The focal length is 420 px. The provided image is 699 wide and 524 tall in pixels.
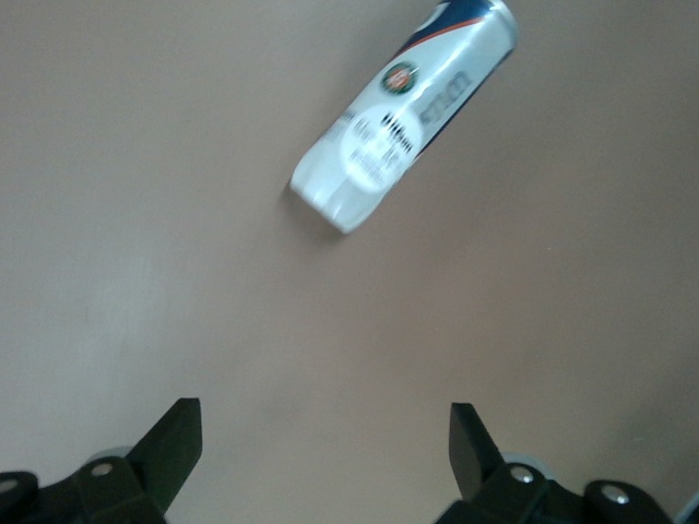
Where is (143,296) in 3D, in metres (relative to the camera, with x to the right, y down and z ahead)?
(-0.195, 0.028, 0.393)

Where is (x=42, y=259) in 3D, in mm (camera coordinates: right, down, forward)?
(-272, -7, 367)

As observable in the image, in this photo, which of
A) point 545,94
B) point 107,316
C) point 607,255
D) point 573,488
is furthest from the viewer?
point 573,488

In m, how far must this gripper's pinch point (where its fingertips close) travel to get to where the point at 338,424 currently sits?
0.327

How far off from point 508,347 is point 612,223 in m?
0.187

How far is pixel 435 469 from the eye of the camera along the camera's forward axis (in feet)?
1.692

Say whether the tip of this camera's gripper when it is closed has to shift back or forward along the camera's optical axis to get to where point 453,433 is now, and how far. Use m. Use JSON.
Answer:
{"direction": "back", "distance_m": 0.019}

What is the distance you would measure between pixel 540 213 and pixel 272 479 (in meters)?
0.418

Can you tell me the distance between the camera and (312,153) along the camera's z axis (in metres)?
0.348

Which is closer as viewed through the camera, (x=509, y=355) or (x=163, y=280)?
(x=163, y=280)

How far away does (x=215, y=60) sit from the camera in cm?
35.9

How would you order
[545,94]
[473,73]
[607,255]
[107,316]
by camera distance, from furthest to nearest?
[607,255] → [545,94] → [107,316] → [473,73]

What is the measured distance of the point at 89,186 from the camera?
36.1cm

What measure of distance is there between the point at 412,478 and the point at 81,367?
0.384 metres

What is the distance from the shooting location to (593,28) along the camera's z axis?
0.424 m

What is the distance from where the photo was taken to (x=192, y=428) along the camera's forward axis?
14.4 centimetres

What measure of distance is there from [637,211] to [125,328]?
0.566m

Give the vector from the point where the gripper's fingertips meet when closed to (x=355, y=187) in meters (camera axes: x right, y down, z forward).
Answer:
(0.012, -0.125, 0.173)

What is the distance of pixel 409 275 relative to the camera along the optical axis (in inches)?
17.55

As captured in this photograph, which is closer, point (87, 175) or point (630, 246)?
point (87, 175)

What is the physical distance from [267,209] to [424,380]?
10.17 inches

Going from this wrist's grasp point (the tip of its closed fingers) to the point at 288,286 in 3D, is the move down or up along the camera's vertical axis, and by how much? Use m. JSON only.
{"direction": "up", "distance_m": 0.043}

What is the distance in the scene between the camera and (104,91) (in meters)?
0.346

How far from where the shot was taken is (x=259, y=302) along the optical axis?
41.8cm

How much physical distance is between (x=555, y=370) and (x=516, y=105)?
317 mm

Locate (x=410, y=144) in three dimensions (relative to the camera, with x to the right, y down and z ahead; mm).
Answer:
(46, -98, 341)
